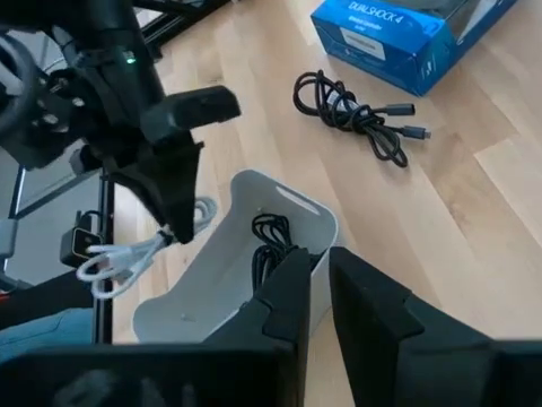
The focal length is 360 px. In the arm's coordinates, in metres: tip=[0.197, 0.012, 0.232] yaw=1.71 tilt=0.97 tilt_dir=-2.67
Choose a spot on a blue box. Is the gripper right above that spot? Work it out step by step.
Blue box: pixel (403, 39)
Where the gripper would land: (431, 360)
Gap right in the image ≈ 0.041 m (measured in the arm's xy plane; from this camera angle, the point appears left of the landing spot)
Gap up in the image ≈ 0.305 m
Image right, in the arm's axes = (cos(yaw), sin(yaw)) = (cos(1.71), sin(1.71)) = (-0.139, 0.990)
Image up, in the arm's axes = (-sin(yaw), cos(yaw)) = (-0.990, -0.139)
Move = gap right * image right + gap up * image up = 0.041 * (-0.139, 0.990) + 0.305 * (-0.990, -0.139) = (-0.308, -0.002) m
New position = tip + move = (0.197, 0.012) + (-0.308, -0.002) = (-0.111, 0.010) m
Length of the move = sqrt((-0.308)^2 + (-0.002)^2) = 0.308 m
Lined up (within 0.02 m)? 0.308 >= 0.02, so no
